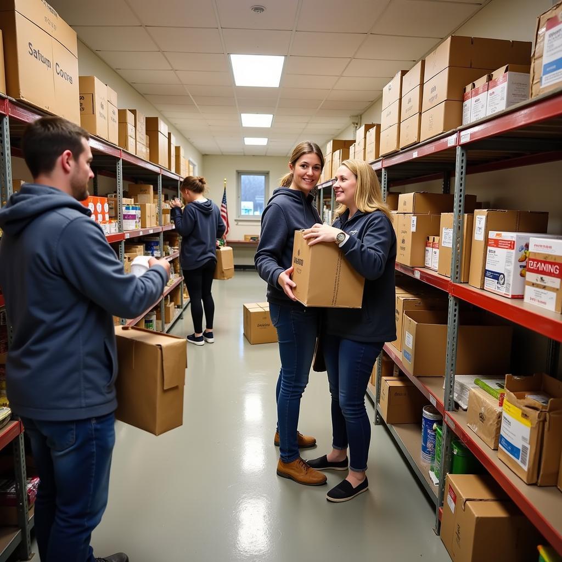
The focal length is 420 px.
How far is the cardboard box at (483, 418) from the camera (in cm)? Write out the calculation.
Endpoints: (474, 387), (497, 449)
Physical size ~ 26.2 cm
Apparent size = sqrt((497 - 474)**2 + (449 - 387)**2) = 66 px
Distance = focal length * physical size / apparent size = 420 * 26.2 / 66 = 166.7 cm
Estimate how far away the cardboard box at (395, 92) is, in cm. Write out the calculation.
Endpoints: (406, 71), (382, 110)
Physical size ~ 30.6 cm
Apparent size = sqrt((406 - 382)**2 + (110 - 71)**2) = 46 px
Distance = focal length * physical size / apparent size = 420 * 30.6 / 46 = 279.4 cm
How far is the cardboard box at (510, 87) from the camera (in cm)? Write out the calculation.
Endpoints: (507, 65), (507, 109)
Physical size ~ 18.2 cm
Apparent size = 109 - 65 = 44 px
Distance = focal length * physical size / apparent size = 420 * 18.2 / 44 = 173.7 cm
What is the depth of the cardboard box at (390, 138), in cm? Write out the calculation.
Endpoints: (398, 123), (380, 156)
Physical size ~ 25.2 cm
Apparent size = sqrt((398 - 380)**2 + (156 - 123)**2) = 38 px
Distance = focal length * physical size / apparent size = 420 * 25.2 / 38 = 278.5 cm
